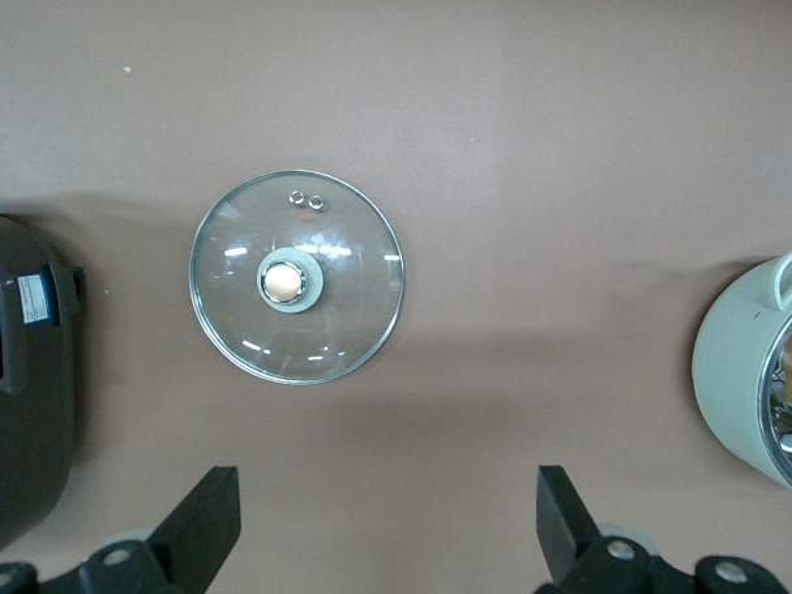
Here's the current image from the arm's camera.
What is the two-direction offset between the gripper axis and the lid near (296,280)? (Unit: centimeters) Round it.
It's 11 cm left and 4 cm up in the gripper's frame.
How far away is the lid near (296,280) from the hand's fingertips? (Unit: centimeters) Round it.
Close to 37 cm.
